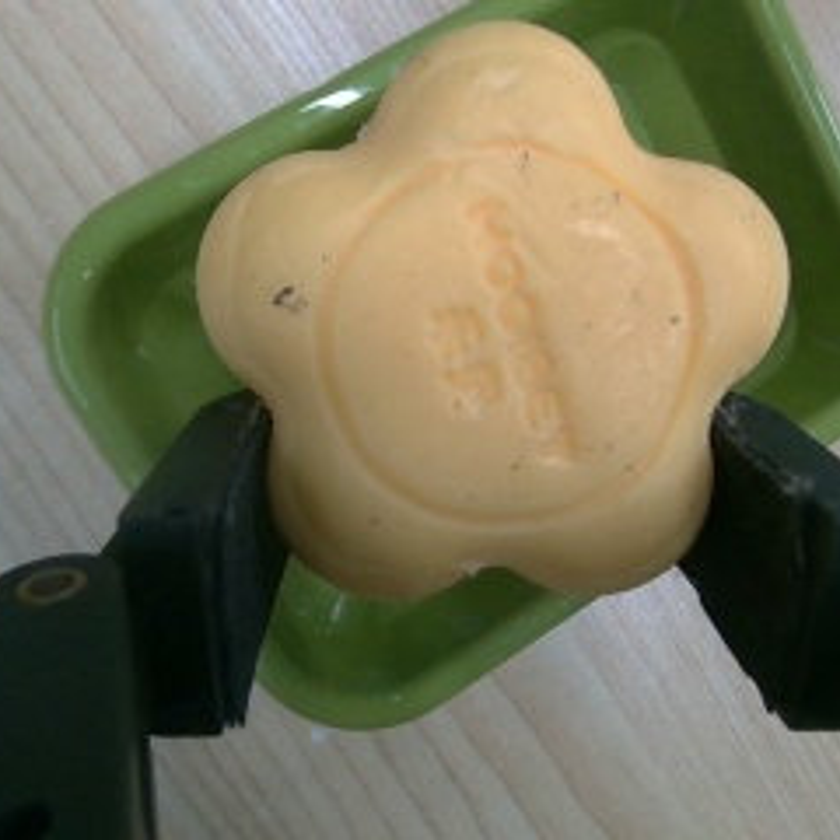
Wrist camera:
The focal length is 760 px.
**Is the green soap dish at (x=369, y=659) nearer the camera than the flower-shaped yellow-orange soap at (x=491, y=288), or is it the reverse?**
It looks like the flower-shaped yellow-orange soap is nearer.

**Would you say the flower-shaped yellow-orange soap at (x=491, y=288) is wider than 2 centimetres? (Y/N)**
Y

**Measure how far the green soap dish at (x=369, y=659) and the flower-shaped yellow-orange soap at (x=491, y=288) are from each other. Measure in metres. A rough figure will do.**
About 0.08 metres.

